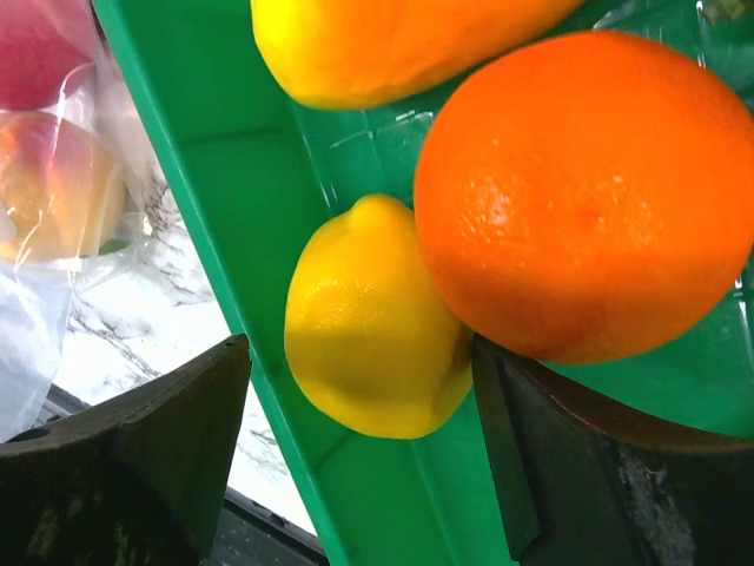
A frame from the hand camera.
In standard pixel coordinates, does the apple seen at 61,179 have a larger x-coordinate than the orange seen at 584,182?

no

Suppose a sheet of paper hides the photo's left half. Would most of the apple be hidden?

yes

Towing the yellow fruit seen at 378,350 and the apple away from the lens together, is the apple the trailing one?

no

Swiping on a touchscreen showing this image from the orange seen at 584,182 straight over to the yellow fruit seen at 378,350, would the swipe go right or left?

left

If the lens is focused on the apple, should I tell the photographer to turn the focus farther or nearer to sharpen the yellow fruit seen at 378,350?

nearer

